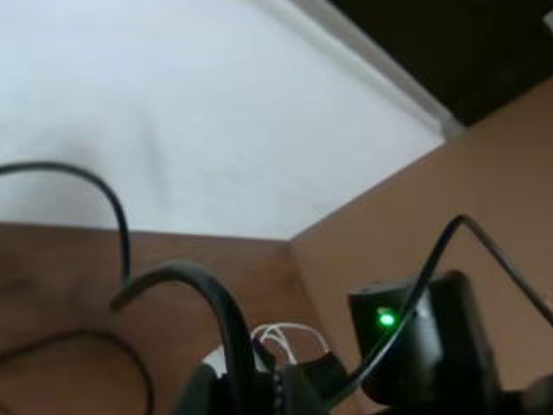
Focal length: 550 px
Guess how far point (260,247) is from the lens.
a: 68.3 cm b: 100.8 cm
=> b
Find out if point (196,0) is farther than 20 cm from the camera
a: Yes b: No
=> a
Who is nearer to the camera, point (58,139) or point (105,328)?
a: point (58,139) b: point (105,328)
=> a
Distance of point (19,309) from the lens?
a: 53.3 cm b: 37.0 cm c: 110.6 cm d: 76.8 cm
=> a
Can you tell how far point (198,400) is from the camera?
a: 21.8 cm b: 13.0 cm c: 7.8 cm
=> c
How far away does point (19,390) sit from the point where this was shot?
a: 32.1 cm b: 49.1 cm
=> b
